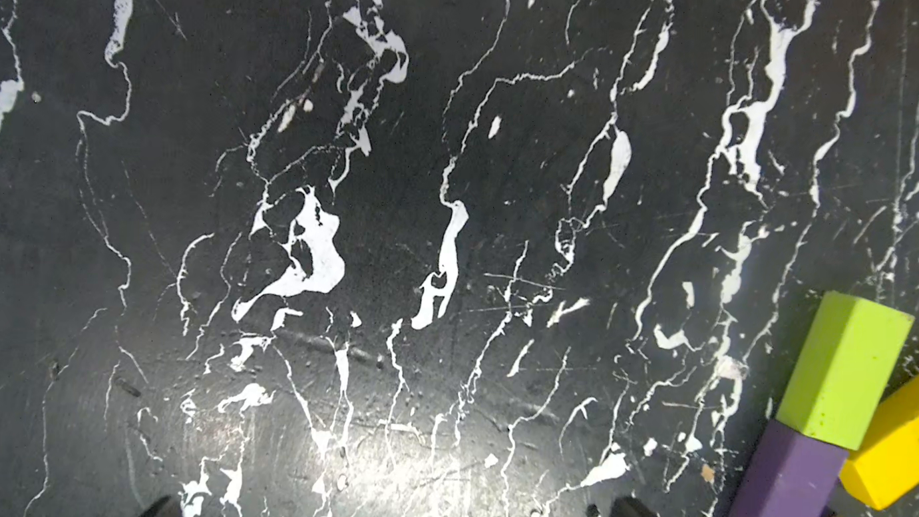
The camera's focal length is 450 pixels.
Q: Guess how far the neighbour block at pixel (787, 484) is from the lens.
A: Roughly 199 millimetres from the viewpoint.
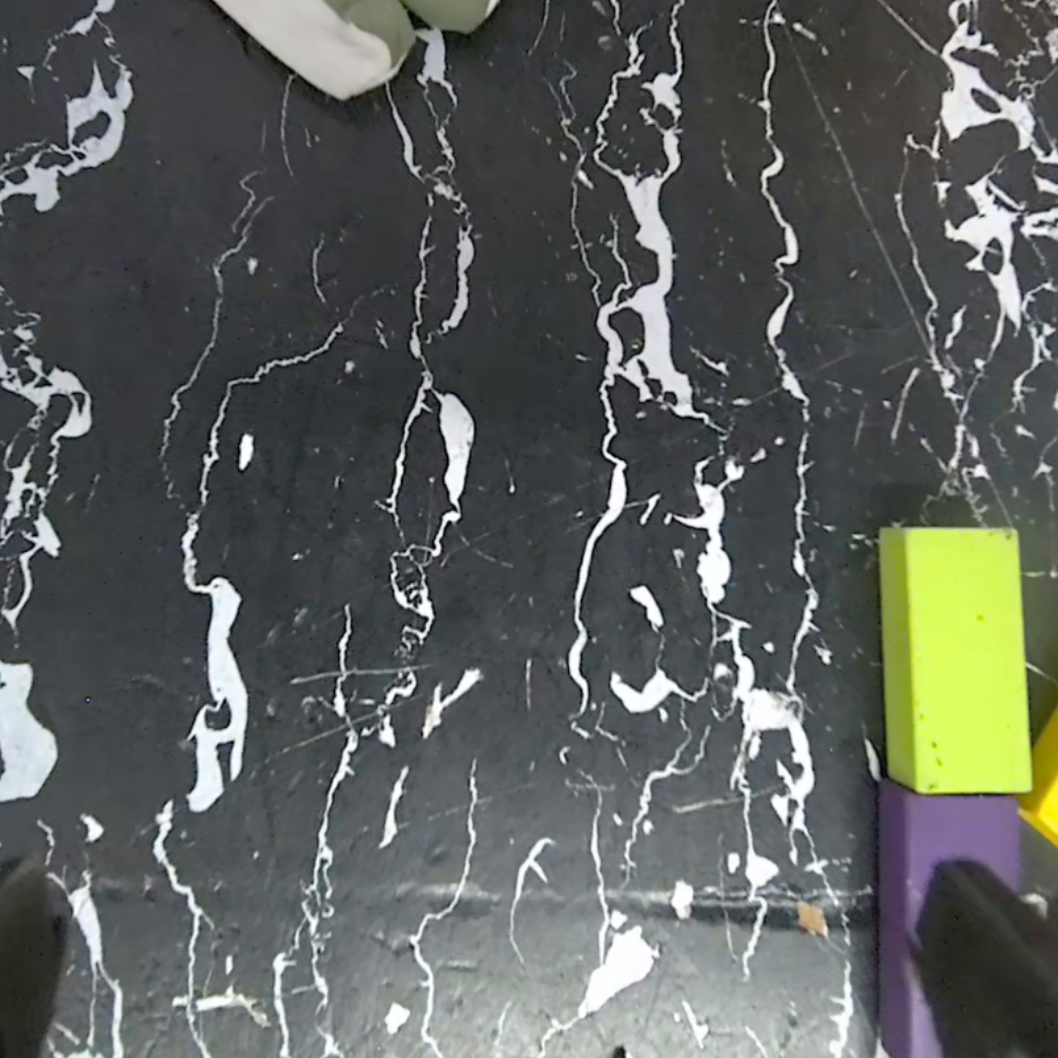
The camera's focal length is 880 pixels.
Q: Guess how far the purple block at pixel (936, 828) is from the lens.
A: Roughly 214 millimetres from the viewpoint.
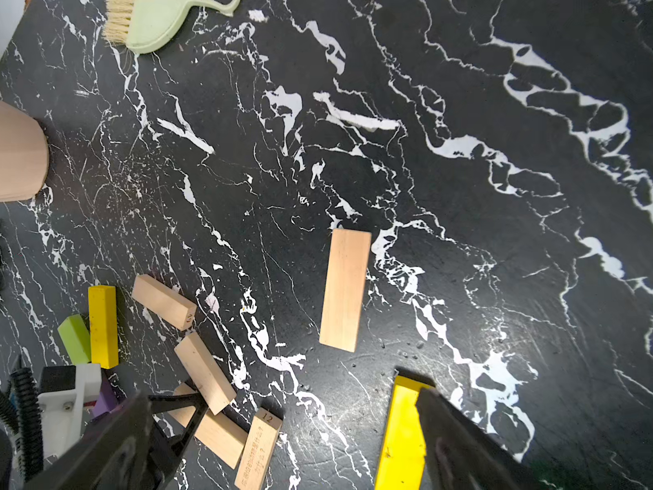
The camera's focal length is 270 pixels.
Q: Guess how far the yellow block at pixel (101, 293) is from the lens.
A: Roughly 320 millimetres from the viewpoint.
